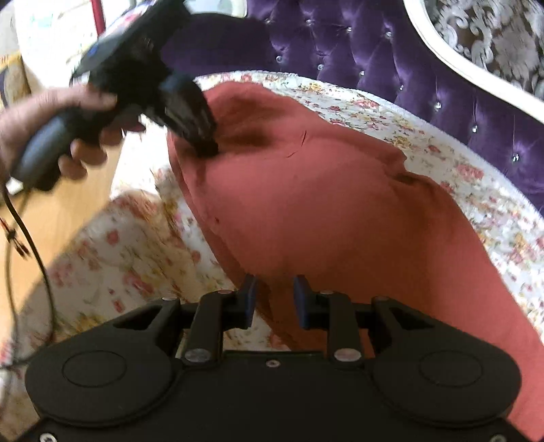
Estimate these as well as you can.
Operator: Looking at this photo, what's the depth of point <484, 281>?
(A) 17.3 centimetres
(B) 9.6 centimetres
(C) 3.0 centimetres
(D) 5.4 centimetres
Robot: (A)
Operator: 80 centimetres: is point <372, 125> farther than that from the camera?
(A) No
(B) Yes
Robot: (A)
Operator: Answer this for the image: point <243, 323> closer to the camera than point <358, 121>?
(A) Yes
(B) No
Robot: (A)
